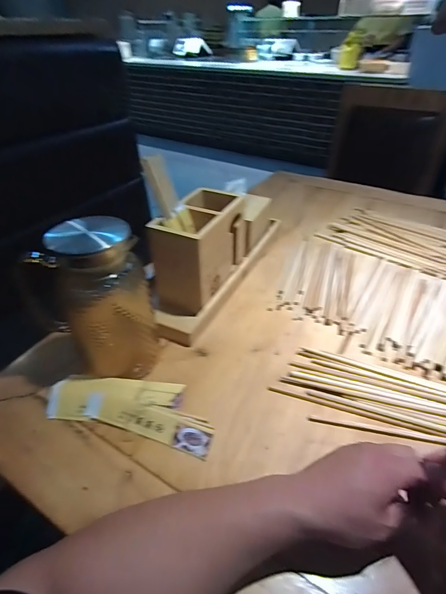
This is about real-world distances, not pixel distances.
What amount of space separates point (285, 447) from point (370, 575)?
13.2 cm

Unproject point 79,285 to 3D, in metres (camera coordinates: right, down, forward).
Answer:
(-0.176, -0.015, 0.412)

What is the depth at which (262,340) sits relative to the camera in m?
0.532

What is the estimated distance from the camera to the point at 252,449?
394 millimetres

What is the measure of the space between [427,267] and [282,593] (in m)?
0.618

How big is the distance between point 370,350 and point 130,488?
382 millimetres

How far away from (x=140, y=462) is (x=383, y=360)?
1.201 feet

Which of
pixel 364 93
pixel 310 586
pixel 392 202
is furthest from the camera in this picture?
pixel 364 93

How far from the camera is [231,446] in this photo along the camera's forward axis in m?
0.396

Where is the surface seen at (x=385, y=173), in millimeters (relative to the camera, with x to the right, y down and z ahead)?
(706, -536, 1463)

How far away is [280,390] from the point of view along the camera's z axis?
1.496 feet

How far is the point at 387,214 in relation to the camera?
0.883 m

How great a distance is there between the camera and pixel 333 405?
43.0cm

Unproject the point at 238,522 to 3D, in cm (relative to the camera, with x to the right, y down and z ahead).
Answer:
(1.3, 18.8, 28.0)

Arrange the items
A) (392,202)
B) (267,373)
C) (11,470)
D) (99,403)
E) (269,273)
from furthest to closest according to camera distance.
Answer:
(392,202) → (269,273) → (267,373) → (99,403) → (11,470)

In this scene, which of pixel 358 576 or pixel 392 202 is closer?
pixel 358 576

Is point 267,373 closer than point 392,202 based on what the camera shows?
Yes

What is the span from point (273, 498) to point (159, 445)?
0.523ft

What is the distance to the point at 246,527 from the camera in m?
0.279

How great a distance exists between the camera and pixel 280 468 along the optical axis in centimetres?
37.7

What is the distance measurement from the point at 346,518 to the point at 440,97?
1491 millimetres

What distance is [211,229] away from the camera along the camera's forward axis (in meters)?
0.496

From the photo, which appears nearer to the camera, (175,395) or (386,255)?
(175,395)
